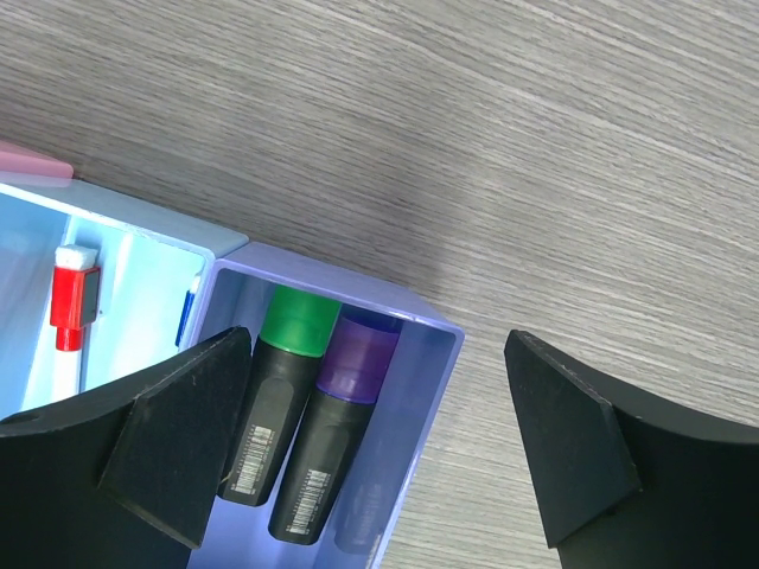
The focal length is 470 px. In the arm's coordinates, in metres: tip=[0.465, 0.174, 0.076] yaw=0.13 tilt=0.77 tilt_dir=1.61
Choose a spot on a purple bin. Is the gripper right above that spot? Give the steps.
Purple bin: at (421, 403)
Spot straight below the gripper: (369, 328)
Error right in the image ≈ 0.015 m
Error up in the image ≈ -0.018 m
Image right, in the arm's axes = (cos(yaw), sin(yaw)) = (cos(0.13), sin(0.13)) = (0.992, 0.130)
Image up, in the arm's axes = (-sin(yaw), cos(yaw)) = (-0.130, 0.992)
Move = error right · image right + error up · image up = 0.015 · (0.992, 0.130) + (-0.018) · (-0.130, 0.992) = (0.017, -0.016) m
New position = tip + move = (0.465, 0.174) + (0.017, -0.016) = (0.482, 0.158) m
Distance to move = √(0.017² + (-0.016)²) = 0.023 m
Lined up (within 0.02 m)? 0.023 ≥ 0.02, so no
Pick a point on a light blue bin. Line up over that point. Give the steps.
Light blue bin: at (142, 296)
Spot straight below the gripper: (369, 328)
Error right in the image ≈ -0.093 m
Error up in the image ≈ 0.007 m
Image right, in the arm's axes = (cos(yaw), sin(yaw)) = (cos(0.13), sin(0.13)) = (0.992, 0.130)
Image up, in the arm's axes = (-sin(yaw), cos(yaw)) = (-0.130, 0.992)
Move = error right · image right + error up · image up = -0.093 · (0.992, 0.130) + 0.007 · (-0.130, 0.992) = (-0.093, -0.005) m
New position = tip + move = (0.465, 0.174) + (-0.093, -0.005) = (0.372, 0.169) m
Distance to move = √((-0.093)² + (-0.005)²) = 0.093 m
Already lined up (within 0.02 m)? 0.093 ≥ 0.02, so no
